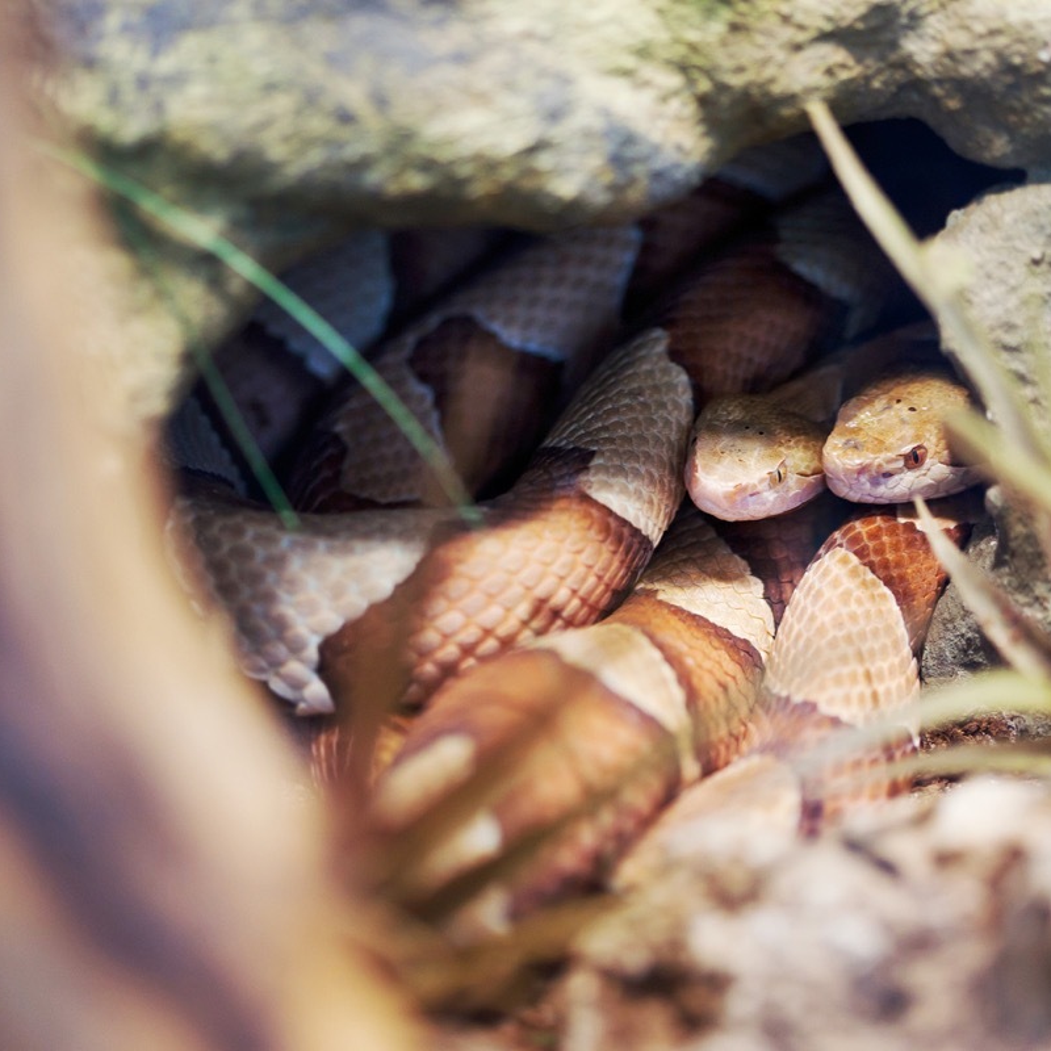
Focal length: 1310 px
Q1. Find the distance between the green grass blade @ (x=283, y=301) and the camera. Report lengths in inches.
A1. 8.4 inches

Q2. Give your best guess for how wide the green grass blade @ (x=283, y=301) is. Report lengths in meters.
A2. 0.003 meters

